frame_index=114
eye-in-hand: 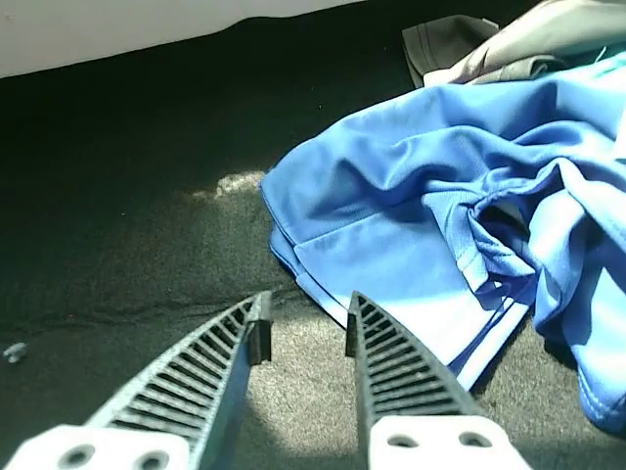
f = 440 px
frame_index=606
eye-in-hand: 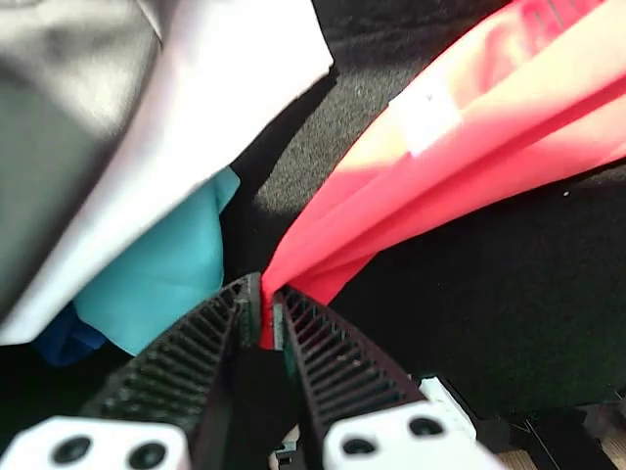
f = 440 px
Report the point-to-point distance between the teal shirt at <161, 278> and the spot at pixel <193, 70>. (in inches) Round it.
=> 4in.
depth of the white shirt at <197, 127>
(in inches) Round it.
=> 7in.
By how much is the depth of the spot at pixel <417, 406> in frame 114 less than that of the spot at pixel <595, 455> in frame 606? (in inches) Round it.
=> 8in.
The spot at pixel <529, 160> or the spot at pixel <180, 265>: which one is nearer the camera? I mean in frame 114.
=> The spot at pixel <529, 160>.
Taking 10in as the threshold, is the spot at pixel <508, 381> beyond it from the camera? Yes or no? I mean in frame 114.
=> No.
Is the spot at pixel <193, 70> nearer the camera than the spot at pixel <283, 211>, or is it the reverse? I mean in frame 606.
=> The spot at pixel <193, 70>.
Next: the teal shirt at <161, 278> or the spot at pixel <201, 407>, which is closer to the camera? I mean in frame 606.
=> The spot at pixel <201, 407>.
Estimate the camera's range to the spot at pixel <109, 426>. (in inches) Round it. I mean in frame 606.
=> 3in.
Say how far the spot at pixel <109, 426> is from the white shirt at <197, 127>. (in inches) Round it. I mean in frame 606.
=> 5in.
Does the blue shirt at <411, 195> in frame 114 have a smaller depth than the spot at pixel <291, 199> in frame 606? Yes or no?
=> No.
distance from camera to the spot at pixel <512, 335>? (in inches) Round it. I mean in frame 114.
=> 9in.
